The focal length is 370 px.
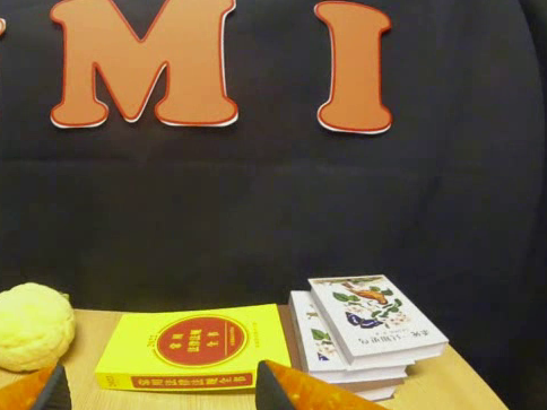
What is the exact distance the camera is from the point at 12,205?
62.7 cm

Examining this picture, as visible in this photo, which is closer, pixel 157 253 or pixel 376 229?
pixel 157 253

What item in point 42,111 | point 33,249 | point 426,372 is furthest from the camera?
point 33,249

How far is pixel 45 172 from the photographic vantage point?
62.3 centimetres

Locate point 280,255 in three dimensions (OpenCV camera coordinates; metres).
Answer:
(0.017, 0.113, 0.723)

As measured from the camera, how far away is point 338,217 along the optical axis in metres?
0.73

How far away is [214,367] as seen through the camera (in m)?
0.41

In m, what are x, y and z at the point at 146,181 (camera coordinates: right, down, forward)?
(-0.233, -0.052, 0.654)

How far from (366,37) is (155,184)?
0.54 metres

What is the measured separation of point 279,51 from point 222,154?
25.0cm

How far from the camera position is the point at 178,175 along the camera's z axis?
661mm

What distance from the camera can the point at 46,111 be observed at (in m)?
0.59

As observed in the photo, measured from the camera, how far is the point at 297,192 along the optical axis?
27.71 inches

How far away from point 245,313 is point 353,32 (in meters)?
0.62

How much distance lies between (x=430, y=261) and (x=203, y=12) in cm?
74.2

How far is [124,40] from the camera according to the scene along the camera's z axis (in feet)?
1.89

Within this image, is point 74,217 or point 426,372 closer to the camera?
point 426,372
